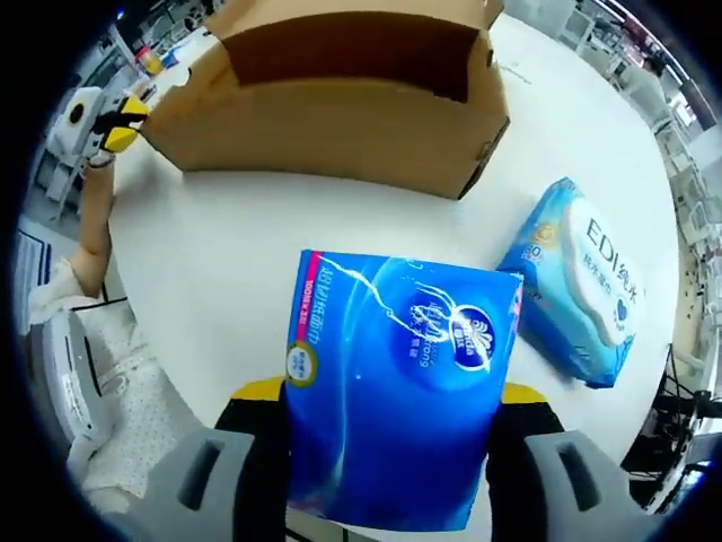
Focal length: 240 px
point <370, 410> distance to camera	2.6 inches
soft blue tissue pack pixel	<401, 395>
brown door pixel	not in the image
